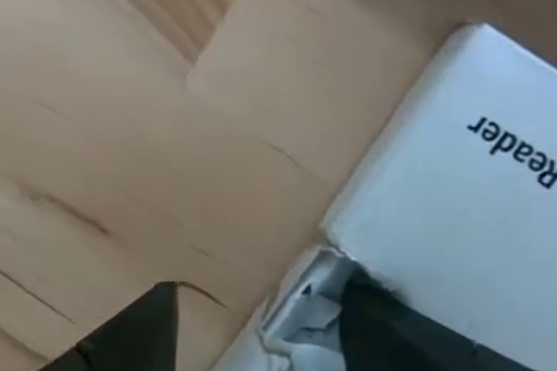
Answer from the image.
Gripper needs to go left or right to reach the white card-reader box at (534, 212)?
I'd say right.
i need the depth for the white card-reader box at (534, 212)
Estimated at 9 centimeters.
